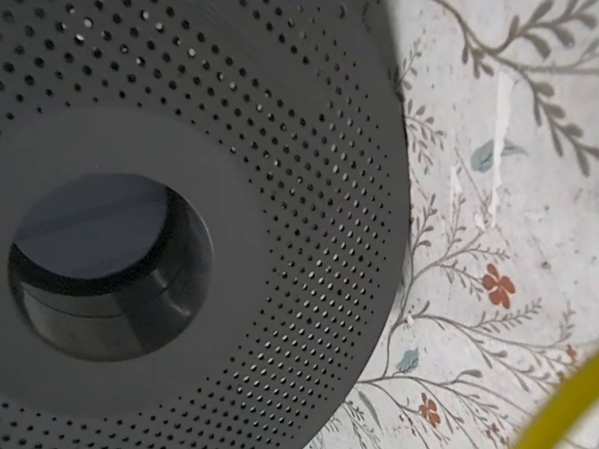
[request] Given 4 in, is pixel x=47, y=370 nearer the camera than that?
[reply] no
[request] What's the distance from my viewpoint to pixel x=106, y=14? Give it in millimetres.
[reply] 162
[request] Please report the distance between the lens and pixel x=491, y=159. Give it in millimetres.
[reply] 164
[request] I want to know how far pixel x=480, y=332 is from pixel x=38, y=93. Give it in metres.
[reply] 0.143
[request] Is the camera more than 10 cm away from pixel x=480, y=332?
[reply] yes
